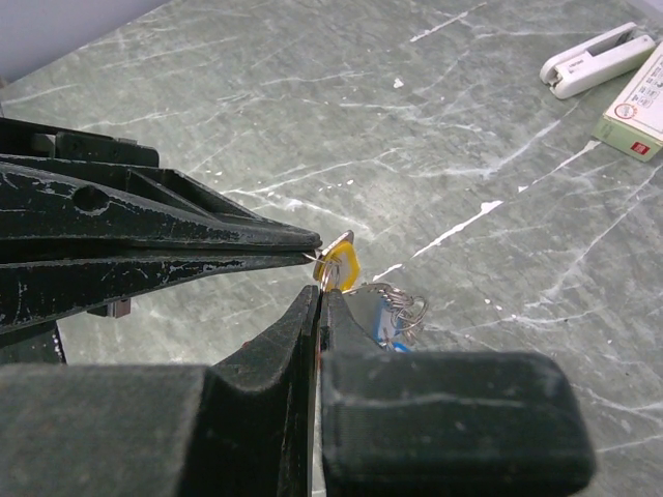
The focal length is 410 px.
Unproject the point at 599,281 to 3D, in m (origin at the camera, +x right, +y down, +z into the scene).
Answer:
(0.221, 0.030, 0.343)

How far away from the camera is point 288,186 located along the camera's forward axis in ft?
1.387

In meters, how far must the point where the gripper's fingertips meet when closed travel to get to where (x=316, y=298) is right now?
0.021

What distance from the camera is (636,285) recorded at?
0.338m

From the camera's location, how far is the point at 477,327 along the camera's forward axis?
13.50 inches

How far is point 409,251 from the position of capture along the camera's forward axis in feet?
1.238

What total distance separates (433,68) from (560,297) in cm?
28.1

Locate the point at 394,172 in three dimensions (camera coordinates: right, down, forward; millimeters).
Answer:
(55, -74, 412)

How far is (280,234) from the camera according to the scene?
6.01 inches

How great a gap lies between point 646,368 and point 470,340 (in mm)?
133

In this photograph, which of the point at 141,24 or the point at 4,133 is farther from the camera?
the point at 141,24

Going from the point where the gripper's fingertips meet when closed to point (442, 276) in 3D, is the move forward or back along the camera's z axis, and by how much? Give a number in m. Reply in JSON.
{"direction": "forward", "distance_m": 0.214}

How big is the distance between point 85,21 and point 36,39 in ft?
0.221

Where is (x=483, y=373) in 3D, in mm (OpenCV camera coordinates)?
(12, 10, 33)

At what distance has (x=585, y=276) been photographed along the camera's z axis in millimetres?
346

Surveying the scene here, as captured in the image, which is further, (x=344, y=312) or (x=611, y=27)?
(x=611, y=27)

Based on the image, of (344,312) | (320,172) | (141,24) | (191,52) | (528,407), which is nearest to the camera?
(528,407)

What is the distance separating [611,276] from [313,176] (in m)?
0.288

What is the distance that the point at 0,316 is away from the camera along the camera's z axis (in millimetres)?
110

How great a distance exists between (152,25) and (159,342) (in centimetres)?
44.1

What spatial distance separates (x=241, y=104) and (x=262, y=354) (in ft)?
1.466

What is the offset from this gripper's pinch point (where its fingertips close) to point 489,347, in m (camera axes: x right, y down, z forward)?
(0.127, 0.067, 0.186)

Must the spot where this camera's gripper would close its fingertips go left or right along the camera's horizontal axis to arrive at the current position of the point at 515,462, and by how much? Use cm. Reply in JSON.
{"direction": "right", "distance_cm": 1.6}

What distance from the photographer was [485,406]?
0.103ft

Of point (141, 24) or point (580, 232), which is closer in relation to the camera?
point (580, 232)

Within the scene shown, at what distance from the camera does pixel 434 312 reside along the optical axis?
13.90 inches

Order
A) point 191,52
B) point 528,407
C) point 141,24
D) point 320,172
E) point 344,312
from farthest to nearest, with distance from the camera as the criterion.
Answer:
1. point 141,24
2. point 191,52
3. point 320,172
4. point 344,312
5. point 528,407
